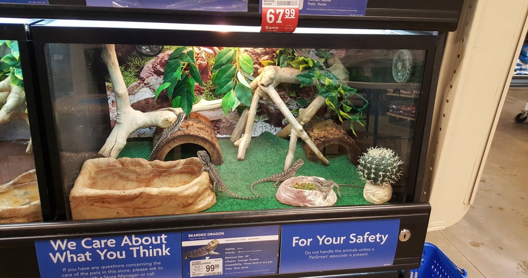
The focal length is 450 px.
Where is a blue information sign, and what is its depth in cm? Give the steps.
Position in the image: (338, 246)
Opposite edges: (281, 251), (397, 239)
Size in pixels = √((397 - 281)² + (251 - 239)²) = 117 px
Actual size ≈ 26.5 cm
Depth = focal length · actual size / size in pixels = 450 · 26.5 / 117 = 101.9 cm
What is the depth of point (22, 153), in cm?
96.5
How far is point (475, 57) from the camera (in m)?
0.97
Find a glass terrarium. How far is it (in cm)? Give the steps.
Position in the image: (233, 115)
Opposite edges: (49, 115), (430, 112)
Size in pixels = √((430 - 49)² + (115 - 112)²) = 381 px
Actual size ≈ 91.7 cm
Depth = focal length · actual size / size in pixels = 450 · 91.7 / 381 = 108.3 cm
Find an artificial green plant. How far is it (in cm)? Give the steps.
Position in the image: (321, 80)
Opposite edges: (279, 48), (362, 117)
Size in pixels = √((362 - 279)² + (117 - 48)²) = 108 px
Actual size ≈ 26.8 cm
Depth = focal length · actual size / size in pixels = 450 · 26.8 / 108 = 111.7 cm
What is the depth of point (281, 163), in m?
1.17
